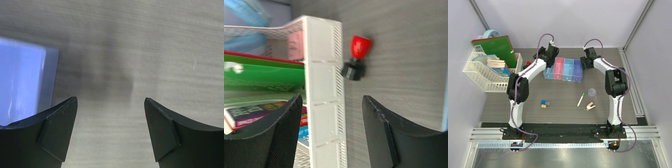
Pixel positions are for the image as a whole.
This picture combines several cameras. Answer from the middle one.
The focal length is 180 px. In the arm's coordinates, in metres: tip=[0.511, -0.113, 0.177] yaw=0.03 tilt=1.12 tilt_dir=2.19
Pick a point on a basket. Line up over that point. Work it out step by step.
Basket: at (323, 58)
Going straight down, the gripper lands at: (418, 86)
Offset right in the picture ≈ -0.161 m
Offset up in the picture ≈ 0.048 m
Picture right, in the arm's axes = (cos(yaw), sin(yaw)) = (cos(0.03), sin(0.03)) = (1.000, 0.030)
Picture up, in the arm's axes = (-sin(yaw), cos(yaw)) = (-0.030, 1.000)
Move = offset right * picture right + offset up * picture up = -0.161 * (1.000, 0.030) + 0.048 * (-0.030, 1.000) = (-0.162, 0.043) m
Target = tip + move = (0.511, -0.113) + (-0.162, 0.043) = (0.349, -0.070) m
Distance to move = sqrt((-0.162)^2 + 0.043^2) = 0.168 m
Already lined up (within 0.02 m)? 0.168 >= 0.02, so no
